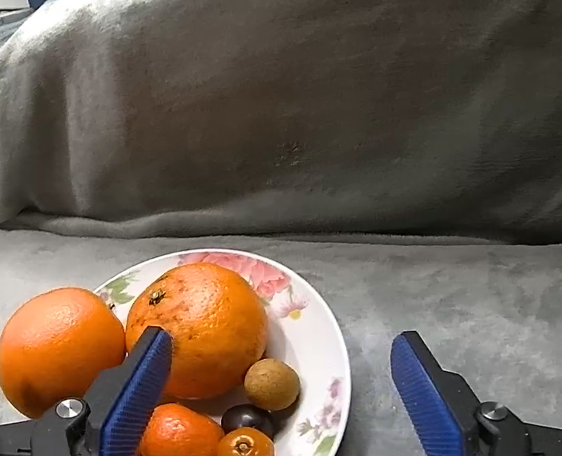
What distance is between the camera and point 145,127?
23.7 cm

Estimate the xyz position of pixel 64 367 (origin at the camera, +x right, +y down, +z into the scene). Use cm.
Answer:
(-9.4, 6.0, 13.4)

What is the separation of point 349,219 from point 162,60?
0.164 meters

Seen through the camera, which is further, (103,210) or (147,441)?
(103,210)

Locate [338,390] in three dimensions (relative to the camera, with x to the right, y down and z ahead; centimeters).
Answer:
(2.5, 7.1, 14.9)

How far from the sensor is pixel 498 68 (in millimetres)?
164

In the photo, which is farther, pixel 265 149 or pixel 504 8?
pixel 265 149

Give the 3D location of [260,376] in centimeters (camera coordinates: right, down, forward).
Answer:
(-0.9, 6.5, 15.5)

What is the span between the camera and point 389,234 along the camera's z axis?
258mm

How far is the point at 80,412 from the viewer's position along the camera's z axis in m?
0.066

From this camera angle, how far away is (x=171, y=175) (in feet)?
0.882

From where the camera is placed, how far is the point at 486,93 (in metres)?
0.175

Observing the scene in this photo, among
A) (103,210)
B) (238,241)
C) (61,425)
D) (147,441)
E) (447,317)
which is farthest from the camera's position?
(103,210)

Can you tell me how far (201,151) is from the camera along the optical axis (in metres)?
0.249

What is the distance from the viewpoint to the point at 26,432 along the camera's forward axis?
0.201 feet

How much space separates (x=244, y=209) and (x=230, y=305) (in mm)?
127

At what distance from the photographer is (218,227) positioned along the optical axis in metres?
0.293

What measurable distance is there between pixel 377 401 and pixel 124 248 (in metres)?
0.232

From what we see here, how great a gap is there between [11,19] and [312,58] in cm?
34.9

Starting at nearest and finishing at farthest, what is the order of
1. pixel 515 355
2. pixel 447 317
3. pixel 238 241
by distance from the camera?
pixel 515 355
pixel 447 317
pixel 238 241

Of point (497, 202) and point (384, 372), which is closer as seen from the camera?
point (384, 372)

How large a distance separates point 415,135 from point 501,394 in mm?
154

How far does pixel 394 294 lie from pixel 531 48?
6.53 inches
